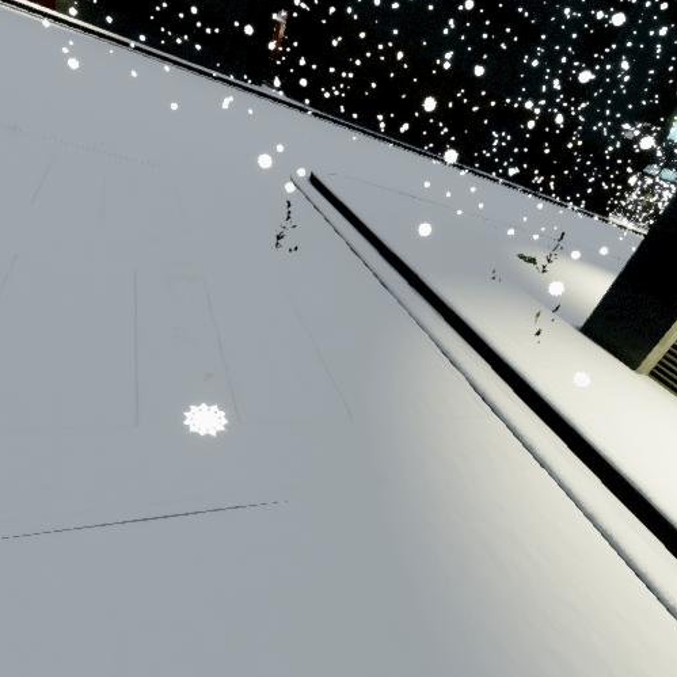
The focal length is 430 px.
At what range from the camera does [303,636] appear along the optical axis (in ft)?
6.12

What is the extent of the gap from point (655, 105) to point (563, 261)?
121ft

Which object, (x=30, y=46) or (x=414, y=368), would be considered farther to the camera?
(x=30, y=46)

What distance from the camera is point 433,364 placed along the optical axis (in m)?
4.26

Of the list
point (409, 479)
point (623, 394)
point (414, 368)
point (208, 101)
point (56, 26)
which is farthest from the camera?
point (56, 26)

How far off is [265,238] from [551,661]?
4939mm

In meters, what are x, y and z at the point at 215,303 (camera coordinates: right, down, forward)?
(-1.07, -0.31, 3.83)

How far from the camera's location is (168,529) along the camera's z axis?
6.76 feet

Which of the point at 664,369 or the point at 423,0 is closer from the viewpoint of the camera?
the point at 664,369

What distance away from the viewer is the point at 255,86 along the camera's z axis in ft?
79.4

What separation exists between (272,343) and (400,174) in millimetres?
14088

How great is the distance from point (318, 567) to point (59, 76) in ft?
38.5

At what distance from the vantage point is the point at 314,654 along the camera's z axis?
182 cm

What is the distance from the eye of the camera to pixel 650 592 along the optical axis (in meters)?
2.69

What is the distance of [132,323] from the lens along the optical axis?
3.23 meters

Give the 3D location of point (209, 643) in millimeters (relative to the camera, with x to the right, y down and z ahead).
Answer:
(-496, 1182, 1740)

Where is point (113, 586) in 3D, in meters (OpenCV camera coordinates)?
(-0.90, 0.99, 1.80)

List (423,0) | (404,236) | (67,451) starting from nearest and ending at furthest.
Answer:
(67,451) < (404,236) < (423,0)

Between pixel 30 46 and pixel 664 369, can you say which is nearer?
pixel 664 369

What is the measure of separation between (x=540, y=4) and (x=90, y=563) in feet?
120

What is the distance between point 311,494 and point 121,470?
3.24 feet

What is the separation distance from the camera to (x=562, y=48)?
1148 inches

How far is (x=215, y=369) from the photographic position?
3088 mm
